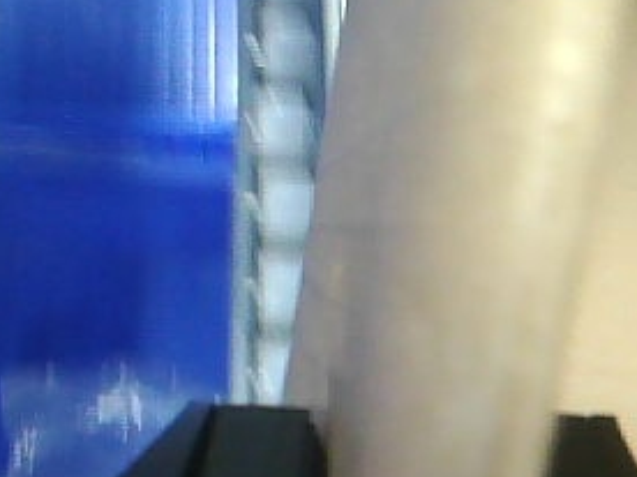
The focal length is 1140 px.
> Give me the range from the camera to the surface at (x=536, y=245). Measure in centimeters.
7.6 centimetres.
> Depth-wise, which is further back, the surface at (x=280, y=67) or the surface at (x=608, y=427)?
The surface at (x=280, y=67).
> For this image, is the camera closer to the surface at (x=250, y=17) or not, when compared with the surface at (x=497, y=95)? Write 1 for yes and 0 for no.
0
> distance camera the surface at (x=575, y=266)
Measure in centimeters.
7.8 centimetres.
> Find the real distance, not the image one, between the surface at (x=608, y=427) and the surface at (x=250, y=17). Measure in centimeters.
38.1 centimetres.
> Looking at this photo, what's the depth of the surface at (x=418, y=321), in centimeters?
8.0 centimetres.
